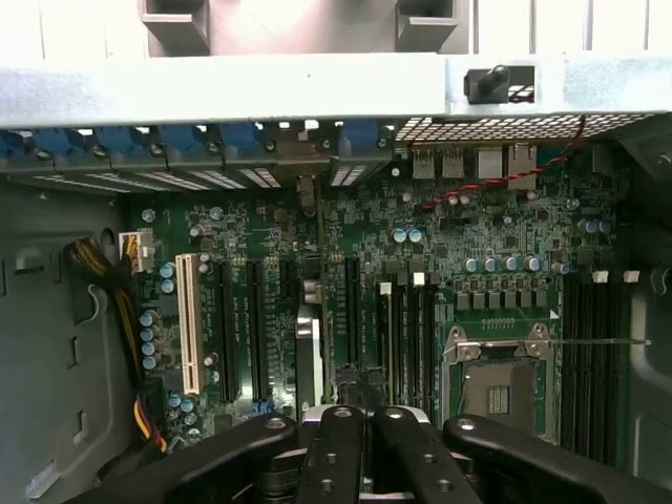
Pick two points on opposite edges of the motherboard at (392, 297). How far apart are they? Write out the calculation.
True size ≈ 27.6 cm
Edges: (139, 302), (566, 294)
Size in the image = √((566 − 139)² + (302 − 294)²) = 427 px
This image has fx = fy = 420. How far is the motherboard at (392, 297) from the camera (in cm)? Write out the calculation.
Depth = focal length × true size ÷ size in the image = 420 × 27.6 ÷ 427 = 27.1 cm
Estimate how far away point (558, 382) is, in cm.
27.6
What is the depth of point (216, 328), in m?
0.262
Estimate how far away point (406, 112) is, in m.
0.110
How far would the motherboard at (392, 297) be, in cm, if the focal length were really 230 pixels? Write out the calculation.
Depth = focal length × true size ÷ size in the image = 230 × 27.6 ÷ 427 = 14.9 cm
